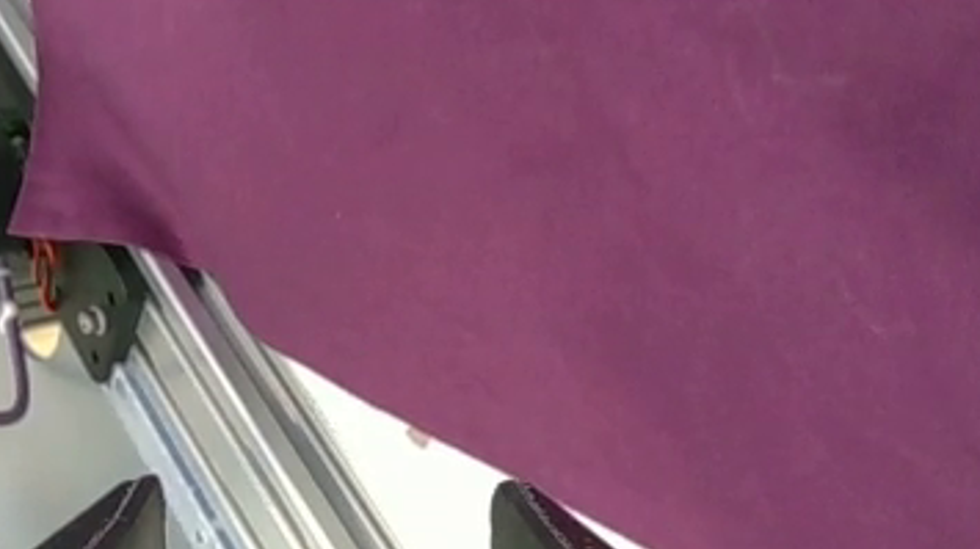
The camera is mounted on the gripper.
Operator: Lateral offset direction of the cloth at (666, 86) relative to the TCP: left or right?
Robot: It's right for the cloth at (666, 86).
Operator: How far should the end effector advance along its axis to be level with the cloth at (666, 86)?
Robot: About 10.7 cm.
